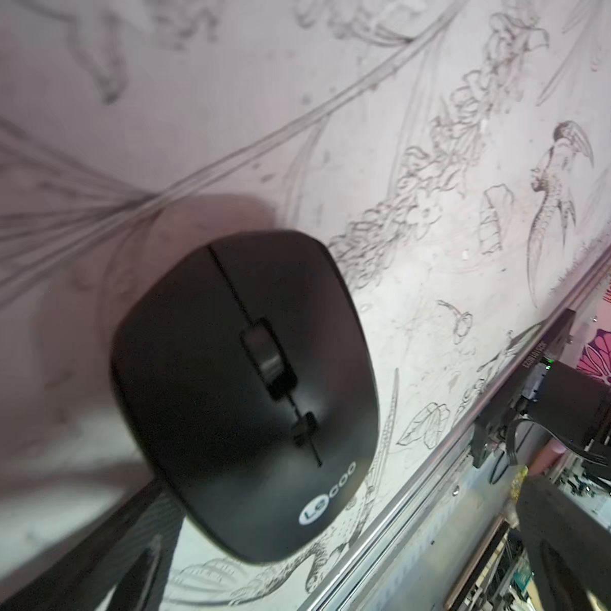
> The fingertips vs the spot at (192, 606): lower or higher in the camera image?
higher
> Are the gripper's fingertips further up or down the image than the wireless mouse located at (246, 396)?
down
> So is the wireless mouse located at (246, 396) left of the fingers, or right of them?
left
